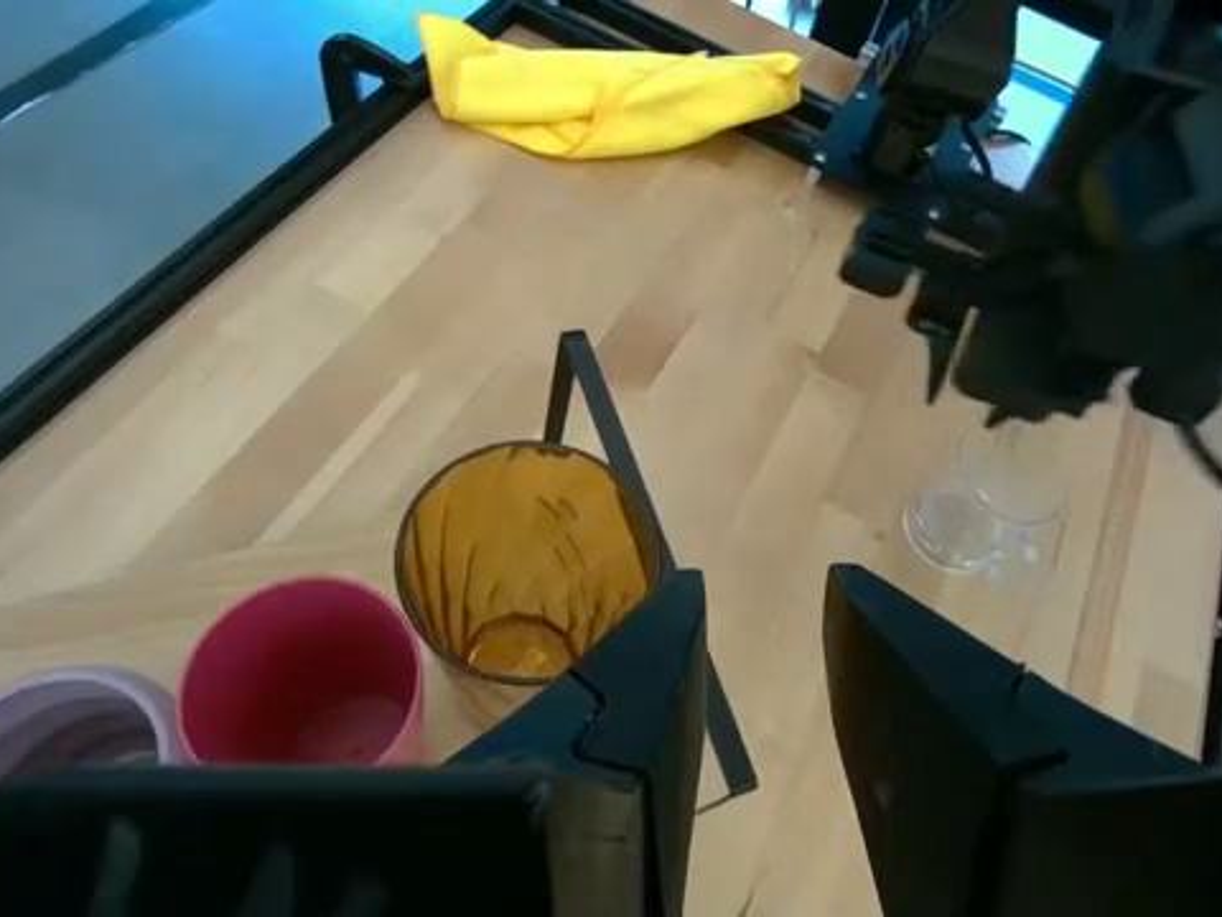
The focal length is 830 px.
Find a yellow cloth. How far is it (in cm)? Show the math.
Location: (571, 103)
Edges: (432, 79), (766, 116)
Apparent span = sqrt((766 - 432)**2 + (116 - 79)**2) = 336 px
Physical span ~ 27.9 cm
Distance from the camera = focal length * physical span / apparent span = 830 * 27.9 / 336 = 68.9 cm
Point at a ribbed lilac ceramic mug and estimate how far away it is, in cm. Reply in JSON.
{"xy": [72, 717], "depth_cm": 29.9}
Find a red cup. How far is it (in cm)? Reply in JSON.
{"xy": [299, 696], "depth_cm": 33.7}
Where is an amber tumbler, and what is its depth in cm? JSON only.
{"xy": [525, 556], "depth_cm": 37.0}
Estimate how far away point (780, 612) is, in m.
0.51
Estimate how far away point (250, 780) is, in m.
0.03
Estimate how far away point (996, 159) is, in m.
0.76
